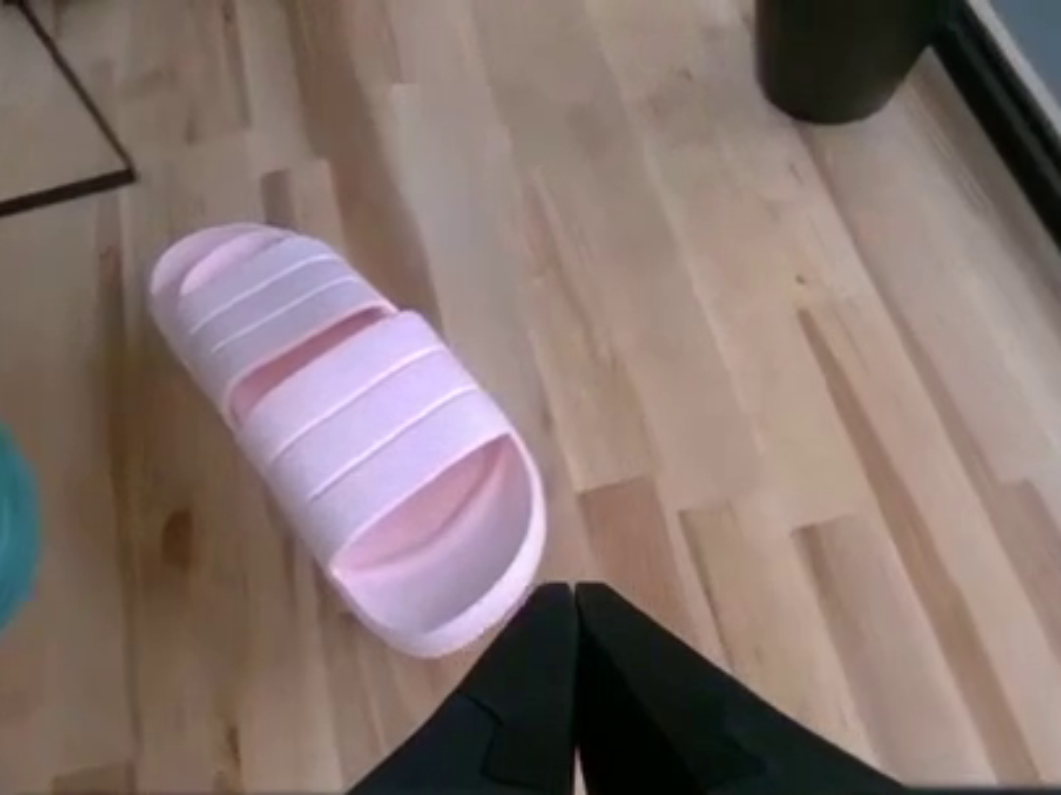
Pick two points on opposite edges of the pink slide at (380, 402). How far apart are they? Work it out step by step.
Real span ≈ 9.3 cm
Edges: (267, 484), (450, 353)
Span in the image = √((450 - 267)² + (484 - 353)²) = 225 px
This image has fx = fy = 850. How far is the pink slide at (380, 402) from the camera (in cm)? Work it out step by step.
Depth = focal length × real span / span in the image = 850 × 9.3 / 225 = 35.1 cm
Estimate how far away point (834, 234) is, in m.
0.467
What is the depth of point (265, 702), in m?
0.392
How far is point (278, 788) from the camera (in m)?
0.376
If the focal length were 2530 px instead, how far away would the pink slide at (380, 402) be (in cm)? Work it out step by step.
Depth = focal length × real span / span in the image = 2530 × 9.3 / 225 = 104.6 cm
